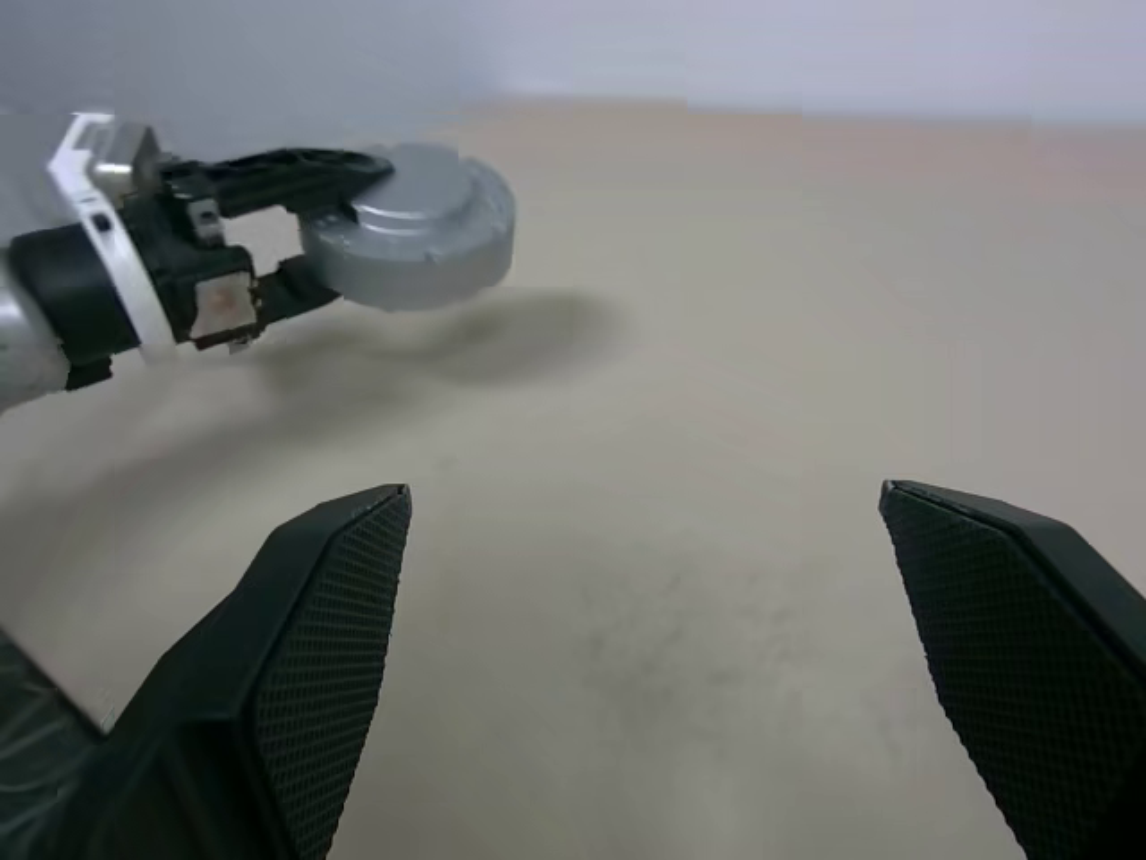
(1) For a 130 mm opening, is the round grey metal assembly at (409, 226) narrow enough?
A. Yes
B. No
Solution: A. Yes
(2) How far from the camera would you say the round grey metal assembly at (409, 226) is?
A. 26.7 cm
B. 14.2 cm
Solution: A. 26.7 cm
